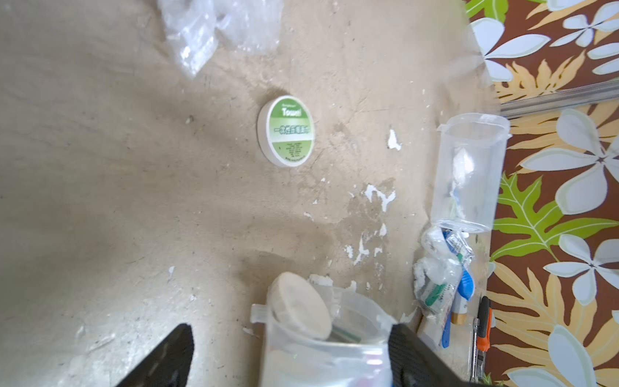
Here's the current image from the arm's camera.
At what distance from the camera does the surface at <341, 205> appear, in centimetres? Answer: 23.0 cm
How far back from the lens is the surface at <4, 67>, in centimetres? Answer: 8.7 cm
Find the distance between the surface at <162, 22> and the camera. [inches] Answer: 4.9 in
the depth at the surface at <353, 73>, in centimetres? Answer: 24.2 cm
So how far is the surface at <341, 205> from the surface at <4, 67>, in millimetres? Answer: 210 mm
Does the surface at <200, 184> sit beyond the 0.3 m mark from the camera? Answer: no
